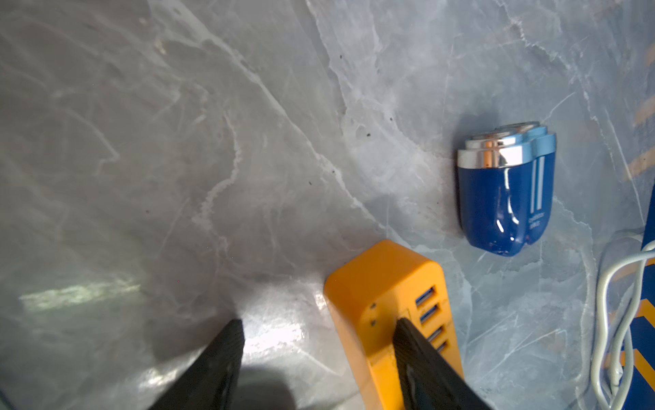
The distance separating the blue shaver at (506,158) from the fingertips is 121 mm.
